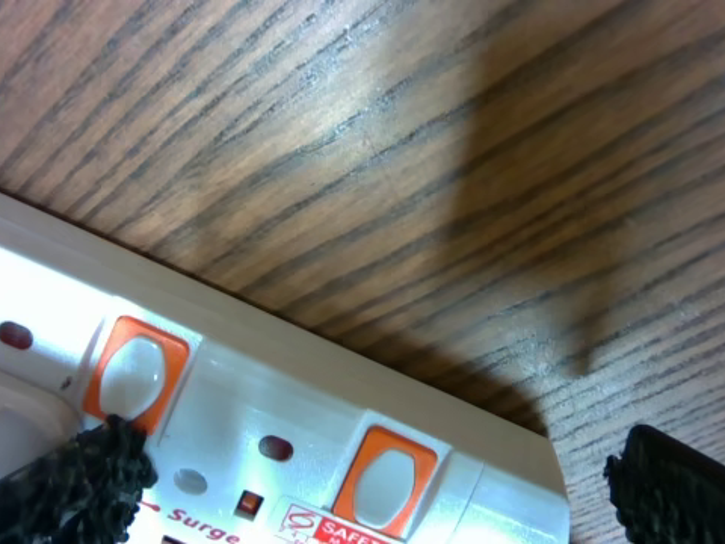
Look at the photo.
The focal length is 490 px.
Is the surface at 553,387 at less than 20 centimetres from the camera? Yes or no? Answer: Yes.
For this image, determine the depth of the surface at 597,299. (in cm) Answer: Roughly 10.2 centimetres.
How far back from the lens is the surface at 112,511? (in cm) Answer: Roughly 8.7 centimetres.
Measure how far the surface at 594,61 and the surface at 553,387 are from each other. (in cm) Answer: Roughly 7.0 centimetres.
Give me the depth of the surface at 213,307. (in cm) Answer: Roughly 10.4 centimetres.
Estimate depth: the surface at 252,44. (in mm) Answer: Roughly 93 millimetres.
